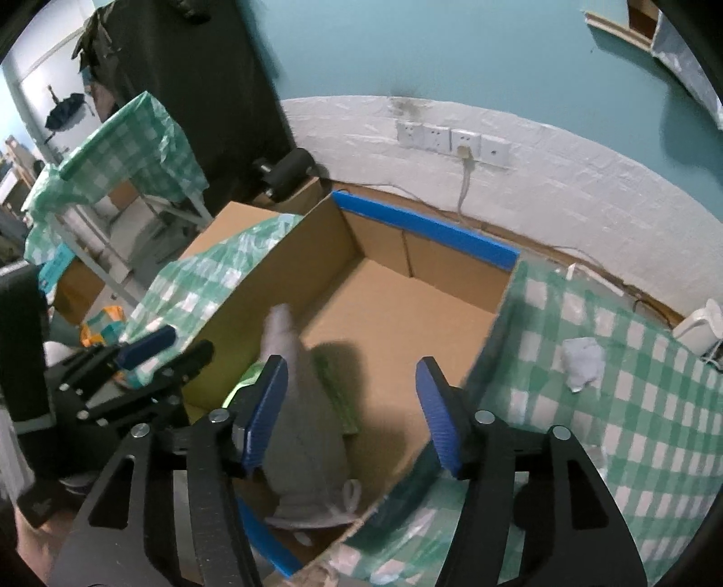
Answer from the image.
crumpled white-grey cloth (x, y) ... (583, 361)
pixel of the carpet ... no carpet visible
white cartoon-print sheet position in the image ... not found
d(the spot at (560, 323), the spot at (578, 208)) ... 53.1 centimeters
